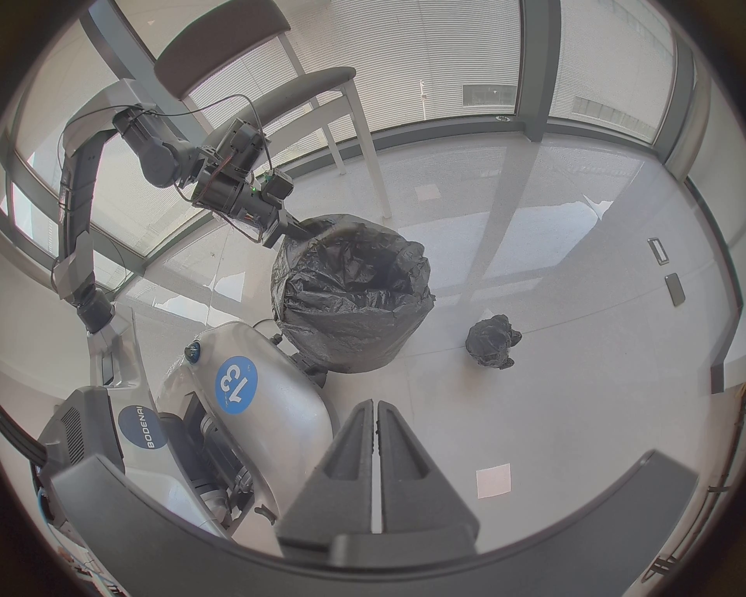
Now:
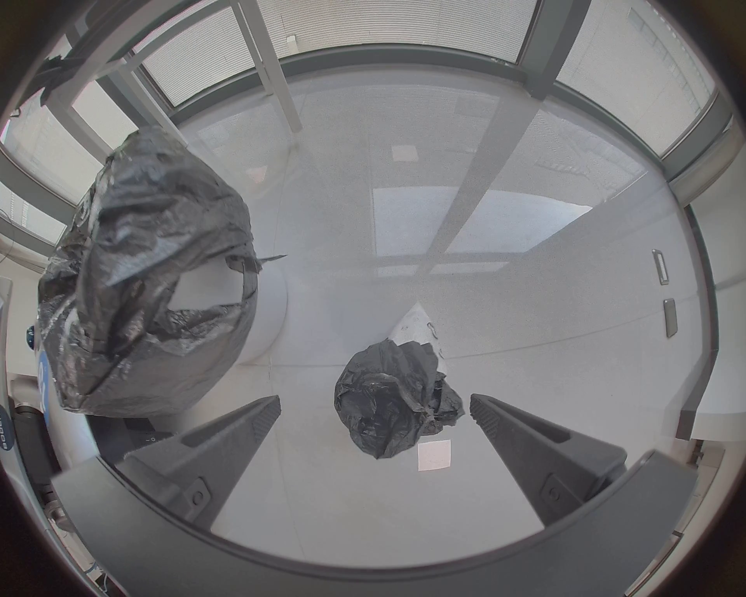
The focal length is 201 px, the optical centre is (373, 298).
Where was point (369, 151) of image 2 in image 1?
[438, 221]
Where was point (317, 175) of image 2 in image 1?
[411, 240]
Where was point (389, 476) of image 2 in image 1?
[487, 414]
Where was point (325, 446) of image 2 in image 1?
[446, 399]
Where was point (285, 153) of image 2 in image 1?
[382, 224]
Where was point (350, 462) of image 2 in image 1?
[462, 408]
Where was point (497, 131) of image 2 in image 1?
[513, 188]
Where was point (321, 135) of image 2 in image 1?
[403, 211]
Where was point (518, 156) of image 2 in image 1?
[529, 205]
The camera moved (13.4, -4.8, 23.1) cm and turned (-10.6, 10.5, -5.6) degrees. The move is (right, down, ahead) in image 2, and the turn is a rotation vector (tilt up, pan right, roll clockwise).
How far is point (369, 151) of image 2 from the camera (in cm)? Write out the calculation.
Match in image 1: (438, 221)
Lens distortion: too large to triangulate
Depth ≈ 33.8 cm
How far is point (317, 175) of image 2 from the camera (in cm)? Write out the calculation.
Match in image 1: (411, 240)
Lens distortion: too large to triangulate
Depth ≈ 33.1 cm
